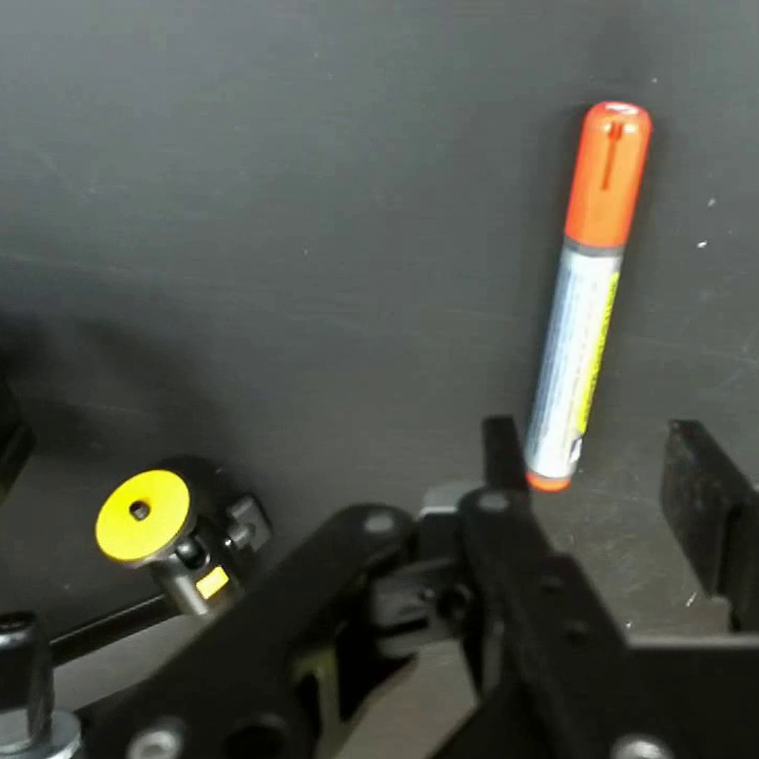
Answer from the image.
> Edge to edge, how wide is the marker at pixel (615,138), in cm?
1.8 centimetres
> Which has the larger depth value, the marker at pixel (615,138) or the yellow-ended mount at pixel (146,520)?
a. the yellow-ended mount b. the marker
a. the yellow-ended mount
